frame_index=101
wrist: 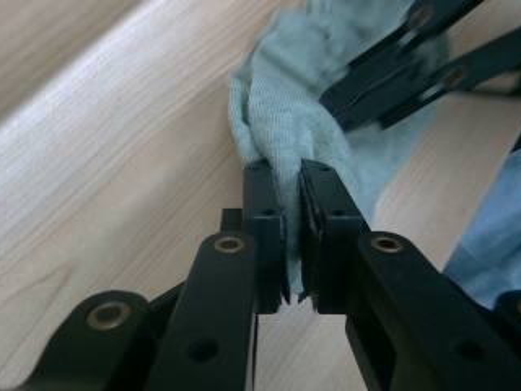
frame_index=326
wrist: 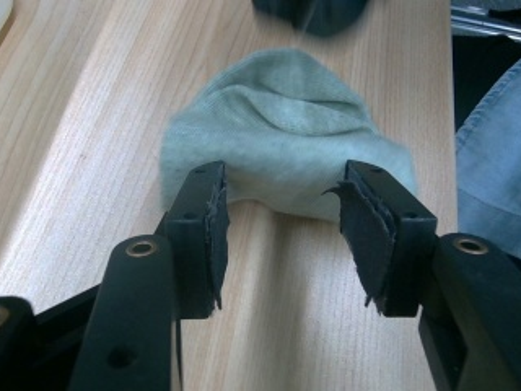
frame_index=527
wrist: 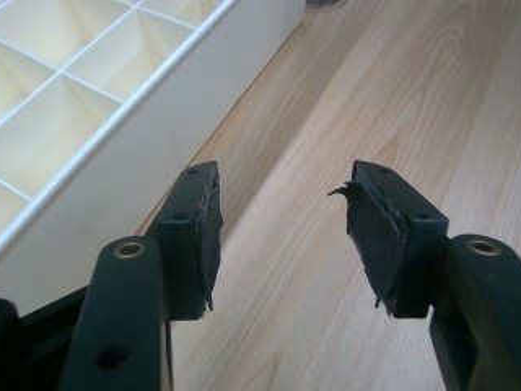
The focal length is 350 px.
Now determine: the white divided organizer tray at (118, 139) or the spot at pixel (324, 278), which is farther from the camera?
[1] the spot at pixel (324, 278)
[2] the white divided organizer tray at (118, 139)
[1] the spot at pixel (324, 278)
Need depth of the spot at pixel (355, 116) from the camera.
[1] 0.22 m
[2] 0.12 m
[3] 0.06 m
[1] 0.22 m
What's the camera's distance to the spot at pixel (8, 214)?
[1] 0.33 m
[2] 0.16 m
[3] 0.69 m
[2] 0.16 m
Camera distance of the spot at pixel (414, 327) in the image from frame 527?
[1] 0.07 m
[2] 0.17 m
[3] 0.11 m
[2] 0.17 m
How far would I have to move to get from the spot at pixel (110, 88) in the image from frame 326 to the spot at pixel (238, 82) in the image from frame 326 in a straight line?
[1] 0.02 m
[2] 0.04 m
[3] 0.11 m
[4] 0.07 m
[4] 0.07 m
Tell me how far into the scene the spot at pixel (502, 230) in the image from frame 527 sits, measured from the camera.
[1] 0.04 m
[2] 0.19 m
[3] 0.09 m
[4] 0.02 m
[2] 0.19 m
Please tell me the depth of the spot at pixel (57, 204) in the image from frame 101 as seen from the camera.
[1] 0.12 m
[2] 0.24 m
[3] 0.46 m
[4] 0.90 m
[1] 0.12 m
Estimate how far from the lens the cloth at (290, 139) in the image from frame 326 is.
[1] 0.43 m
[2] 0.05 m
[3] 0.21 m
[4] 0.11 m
[4] 0.11 m
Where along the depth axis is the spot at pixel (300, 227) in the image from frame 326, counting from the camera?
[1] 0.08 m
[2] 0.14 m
[2] 0.14 m
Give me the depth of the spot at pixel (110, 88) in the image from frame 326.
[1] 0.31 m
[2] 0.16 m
[2] 0.16 m
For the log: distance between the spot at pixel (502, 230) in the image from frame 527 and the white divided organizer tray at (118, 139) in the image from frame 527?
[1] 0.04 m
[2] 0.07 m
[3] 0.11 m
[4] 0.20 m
[4] 0.20 m
